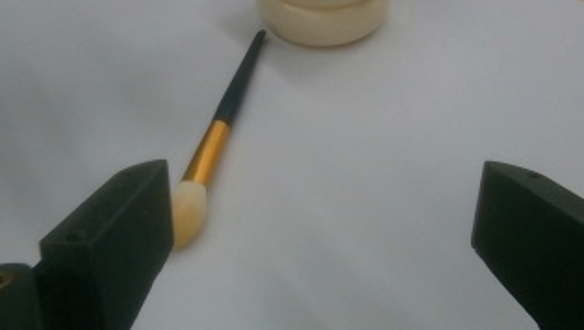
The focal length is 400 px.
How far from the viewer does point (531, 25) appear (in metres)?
0.311

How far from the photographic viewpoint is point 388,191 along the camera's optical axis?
0.218m

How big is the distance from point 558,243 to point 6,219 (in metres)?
0.245

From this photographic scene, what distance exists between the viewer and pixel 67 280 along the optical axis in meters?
0.065

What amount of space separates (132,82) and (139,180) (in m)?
0.220

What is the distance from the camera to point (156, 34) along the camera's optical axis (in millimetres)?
315

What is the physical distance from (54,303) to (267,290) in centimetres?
12.8

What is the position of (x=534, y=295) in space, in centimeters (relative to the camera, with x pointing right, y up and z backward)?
(4.9, -2.6, -8.2)

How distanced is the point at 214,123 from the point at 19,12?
0.243 meters

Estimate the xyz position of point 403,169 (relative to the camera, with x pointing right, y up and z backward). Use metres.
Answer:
(0.062, -0.003, -0.227)

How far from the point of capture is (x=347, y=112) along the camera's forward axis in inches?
10.11

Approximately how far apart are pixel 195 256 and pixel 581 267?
162mm

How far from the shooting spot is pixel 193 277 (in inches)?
7.52

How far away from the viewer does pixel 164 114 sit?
26.0 centimetres

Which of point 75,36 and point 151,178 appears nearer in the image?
point 151,178

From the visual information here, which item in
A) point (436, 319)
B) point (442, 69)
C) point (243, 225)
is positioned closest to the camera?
point (436, 319)

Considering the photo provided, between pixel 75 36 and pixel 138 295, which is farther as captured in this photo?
pixel 75 36

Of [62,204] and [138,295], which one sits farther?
[62,204]

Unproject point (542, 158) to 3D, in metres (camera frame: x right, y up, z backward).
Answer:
(0.142, 0.004, -0.229)

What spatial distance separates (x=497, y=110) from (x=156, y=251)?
0.235 meters

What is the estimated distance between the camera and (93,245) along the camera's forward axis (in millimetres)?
64

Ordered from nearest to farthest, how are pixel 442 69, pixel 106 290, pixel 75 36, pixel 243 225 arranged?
1. pixel 106 290
2. pixel 243 225
3. pixel 442 69
4. pixel 75 36

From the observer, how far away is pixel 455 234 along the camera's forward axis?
201mm
